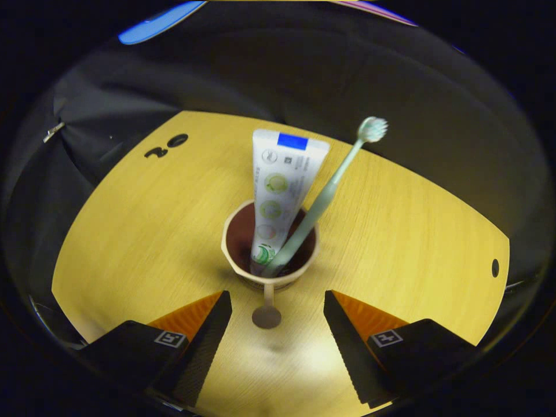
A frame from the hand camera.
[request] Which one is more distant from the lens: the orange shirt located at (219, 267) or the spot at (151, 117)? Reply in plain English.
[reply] I can't answer that: there isn't an orange shirt in the photo.
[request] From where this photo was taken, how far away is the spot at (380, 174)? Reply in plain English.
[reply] 14.7 inches from the camera.
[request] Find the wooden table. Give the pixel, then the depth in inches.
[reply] (136, 231), 12.5 inches
